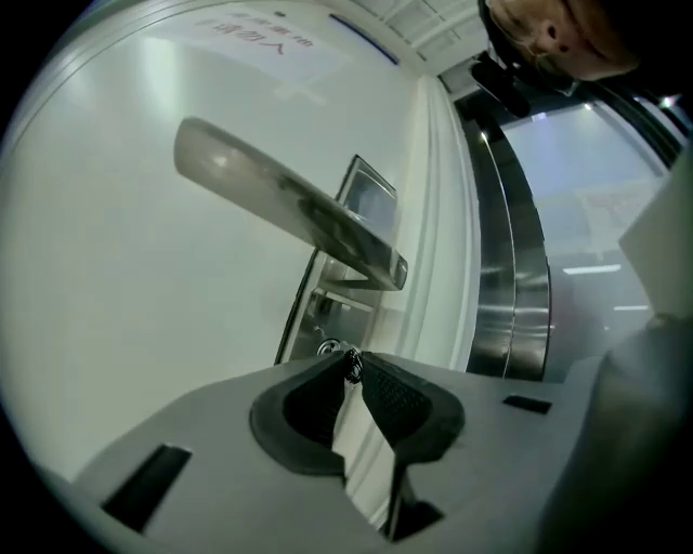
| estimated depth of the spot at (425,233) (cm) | 17.0 |
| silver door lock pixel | (328,346) |
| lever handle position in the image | (283,201) |
